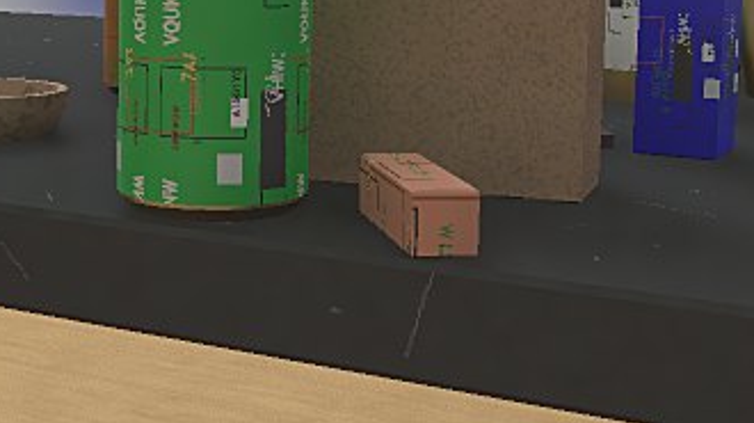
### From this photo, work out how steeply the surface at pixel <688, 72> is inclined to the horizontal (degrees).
90

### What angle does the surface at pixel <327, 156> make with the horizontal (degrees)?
90

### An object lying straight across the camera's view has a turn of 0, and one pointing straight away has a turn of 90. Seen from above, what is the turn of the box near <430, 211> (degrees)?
77

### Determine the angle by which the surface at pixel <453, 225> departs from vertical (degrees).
0

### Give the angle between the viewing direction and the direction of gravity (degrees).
79

